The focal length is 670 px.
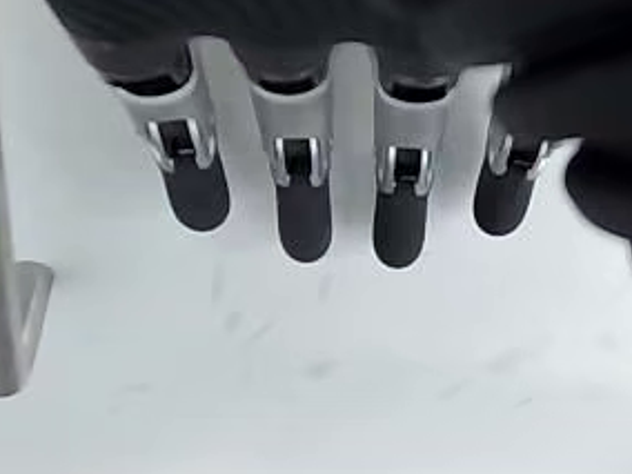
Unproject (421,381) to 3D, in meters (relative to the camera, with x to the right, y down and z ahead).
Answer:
(0.042, 0.057, 0.263)

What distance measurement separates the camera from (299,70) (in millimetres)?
108

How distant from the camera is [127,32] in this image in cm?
8.9

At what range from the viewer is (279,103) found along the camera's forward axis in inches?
4.81

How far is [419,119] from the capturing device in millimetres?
122

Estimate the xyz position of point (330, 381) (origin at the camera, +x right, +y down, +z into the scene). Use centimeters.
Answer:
(0.6, 5.5, 26.0)

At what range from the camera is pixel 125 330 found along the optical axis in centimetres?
22.9

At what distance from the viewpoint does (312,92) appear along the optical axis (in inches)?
4.72

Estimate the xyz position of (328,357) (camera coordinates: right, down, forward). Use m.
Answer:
(0.005, 0.044, 0.246)

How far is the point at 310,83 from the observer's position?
117 millimetres

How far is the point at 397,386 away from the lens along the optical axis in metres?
0.27

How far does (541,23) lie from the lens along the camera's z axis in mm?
60
